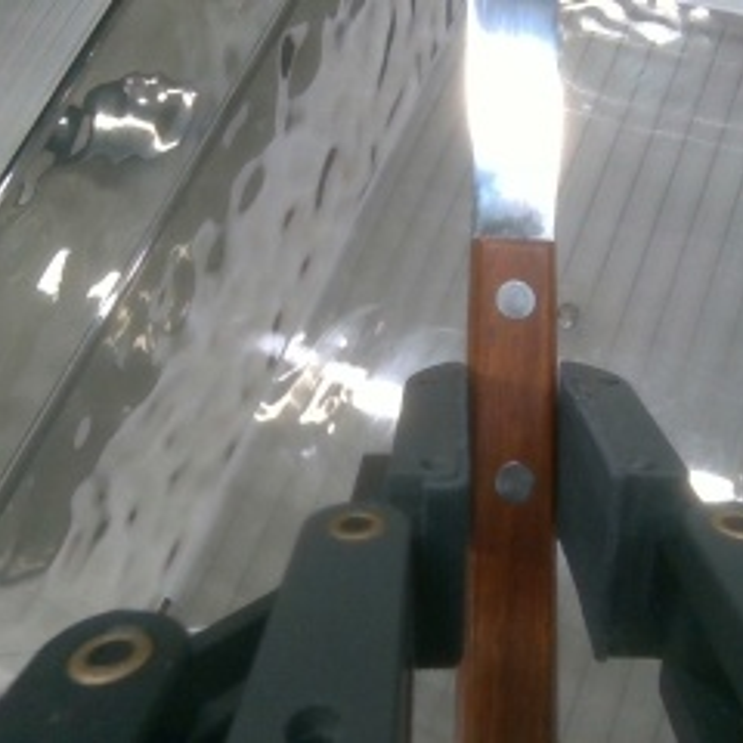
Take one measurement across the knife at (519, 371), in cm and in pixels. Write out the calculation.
Real size: about 1.1 cm
Edge pixels: (472, 371), (555, 371)
Apparent size = 555 - 472 = 83 px
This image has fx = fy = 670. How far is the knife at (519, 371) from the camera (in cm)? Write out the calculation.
Depth = focal length * real size / apparent size = 670 * 1.1 / 83 = 8.9 cm
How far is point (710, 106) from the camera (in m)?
0.220
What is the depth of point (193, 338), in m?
0.155
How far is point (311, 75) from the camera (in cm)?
16.7
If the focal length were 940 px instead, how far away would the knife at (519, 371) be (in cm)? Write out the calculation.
Depth = focal length * real size / apparent size = 940 * 1.1 / 83 = 12.5 cm
